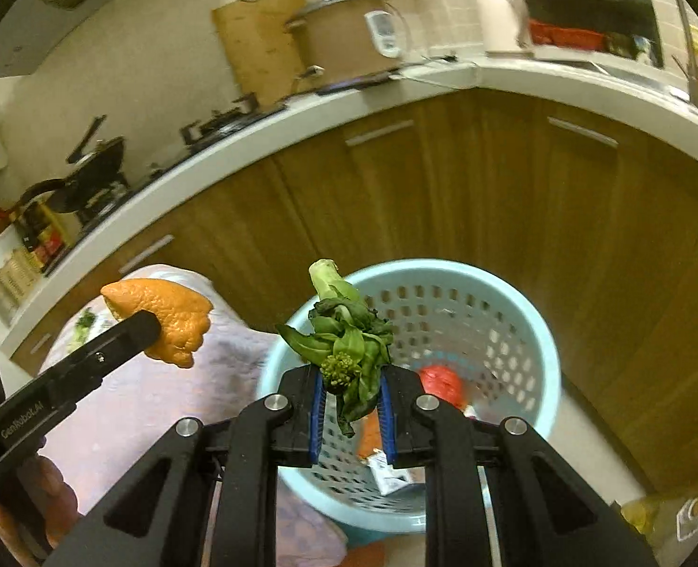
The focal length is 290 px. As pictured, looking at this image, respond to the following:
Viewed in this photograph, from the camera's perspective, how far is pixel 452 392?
1.209 feet

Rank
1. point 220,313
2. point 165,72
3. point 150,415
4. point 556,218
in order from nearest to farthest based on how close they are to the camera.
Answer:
point 150,415, point 220,313, point 556,218, point 165,72

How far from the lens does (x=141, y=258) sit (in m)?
0.450

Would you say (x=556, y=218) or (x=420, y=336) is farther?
(x=556, y=218)

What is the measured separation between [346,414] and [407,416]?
2.5 cm

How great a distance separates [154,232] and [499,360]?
57.6 centimetres

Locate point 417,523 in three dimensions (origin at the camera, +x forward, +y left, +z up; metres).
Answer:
(0.138, -0.044, -0.157)

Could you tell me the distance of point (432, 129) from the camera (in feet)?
1.698

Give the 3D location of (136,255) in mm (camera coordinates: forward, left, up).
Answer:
(447, 407, 52)

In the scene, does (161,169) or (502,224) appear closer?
(161,169)

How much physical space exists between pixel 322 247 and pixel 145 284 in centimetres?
47.5

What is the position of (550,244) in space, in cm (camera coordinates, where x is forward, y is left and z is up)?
(52.6, -44.4, 8.4)

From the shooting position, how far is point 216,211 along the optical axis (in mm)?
472

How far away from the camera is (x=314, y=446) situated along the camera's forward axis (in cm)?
6.8

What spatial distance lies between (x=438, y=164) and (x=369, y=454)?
56.1cm

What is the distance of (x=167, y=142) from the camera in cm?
79.1

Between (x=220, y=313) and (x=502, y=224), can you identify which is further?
(x=502, y=224)

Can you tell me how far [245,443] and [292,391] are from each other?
28 mm

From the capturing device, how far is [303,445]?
66mm

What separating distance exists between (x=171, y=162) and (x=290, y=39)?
602 millimetres

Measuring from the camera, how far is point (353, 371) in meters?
0.091

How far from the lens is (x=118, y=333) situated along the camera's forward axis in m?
0.103

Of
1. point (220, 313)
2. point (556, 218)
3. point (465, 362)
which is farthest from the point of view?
point (556, 218)
